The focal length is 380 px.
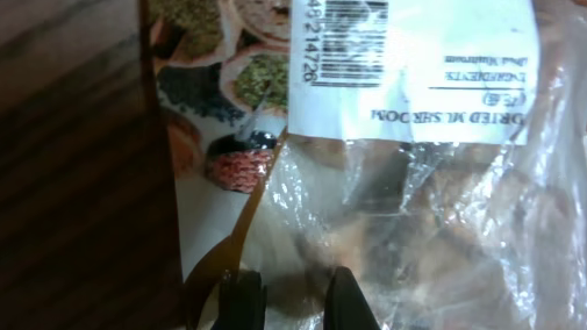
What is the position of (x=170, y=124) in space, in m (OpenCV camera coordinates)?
(-0.025, -0.008, 0.076)

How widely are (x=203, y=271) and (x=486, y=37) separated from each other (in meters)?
0.078

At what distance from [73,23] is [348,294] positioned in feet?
0.247

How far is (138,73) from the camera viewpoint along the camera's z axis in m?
0.079

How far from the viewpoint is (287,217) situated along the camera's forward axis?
8.2cm

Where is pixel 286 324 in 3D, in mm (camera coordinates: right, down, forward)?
(-2, 37, 87)

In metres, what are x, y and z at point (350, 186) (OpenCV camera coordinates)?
(0.012, 0.005, 0.083)

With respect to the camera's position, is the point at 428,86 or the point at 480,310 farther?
the point at 480,310

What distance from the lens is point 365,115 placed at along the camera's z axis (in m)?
0.077

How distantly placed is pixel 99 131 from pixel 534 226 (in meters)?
0.108

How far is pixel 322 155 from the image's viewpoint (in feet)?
0.262

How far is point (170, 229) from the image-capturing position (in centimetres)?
8.8

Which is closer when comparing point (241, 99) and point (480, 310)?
point (241, 99)

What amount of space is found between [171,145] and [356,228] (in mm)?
45

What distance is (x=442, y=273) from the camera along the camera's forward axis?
94 millimetres

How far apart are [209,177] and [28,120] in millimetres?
39

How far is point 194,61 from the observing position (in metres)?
0.071

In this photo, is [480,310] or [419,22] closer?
[419,22]

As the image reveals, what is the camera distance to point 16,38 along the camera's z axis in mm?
70

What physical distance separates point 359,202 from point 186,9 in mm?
54

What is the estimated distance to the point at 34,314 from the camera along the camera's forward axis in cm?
7.9
